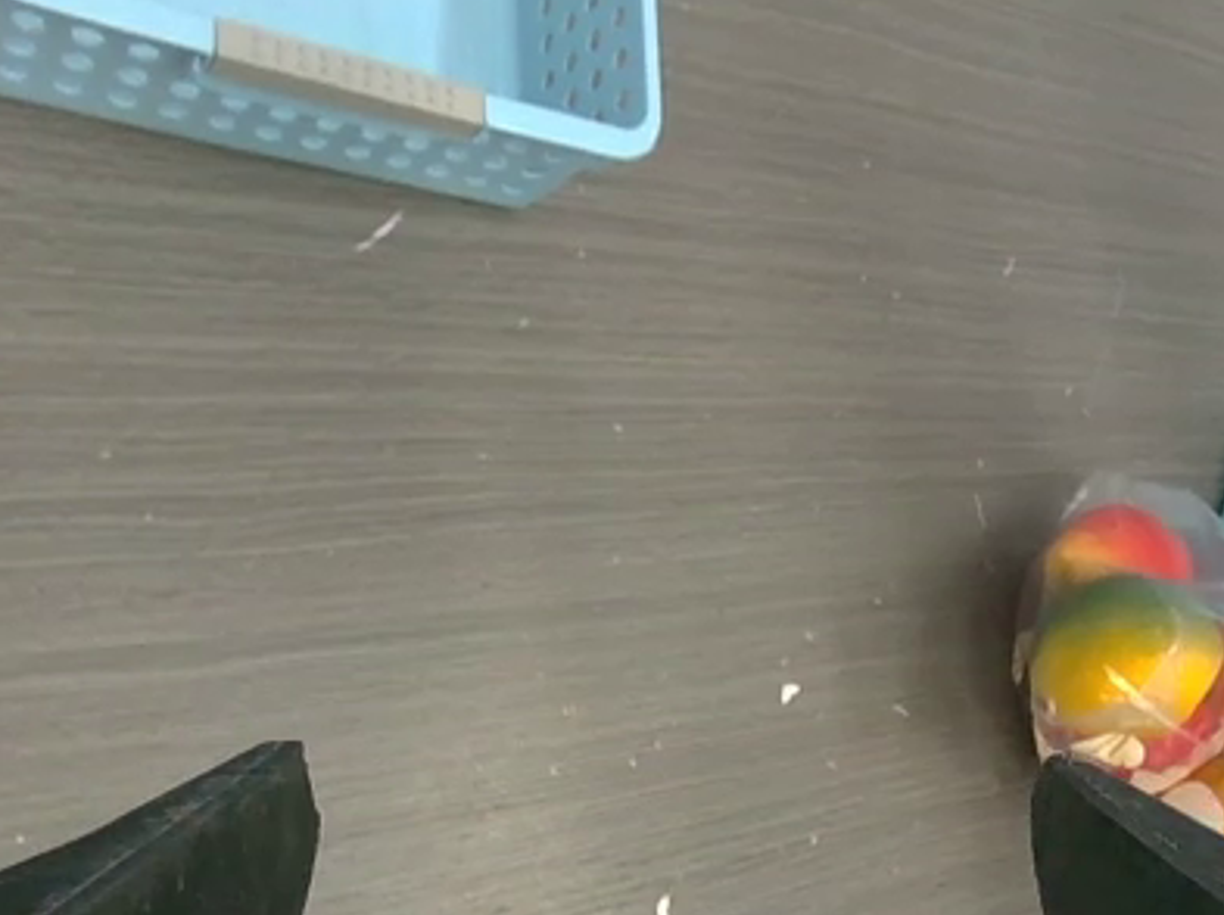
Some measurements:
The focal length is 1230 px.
> Would nudging the camera rightward bring the fruit located at column 1129, row 652 closer to the middle of the view?
yes
> With pixel columns counted from the left edge, is the centre column minus the blue basket located at column 428, row 35's column negative or positive?
positive
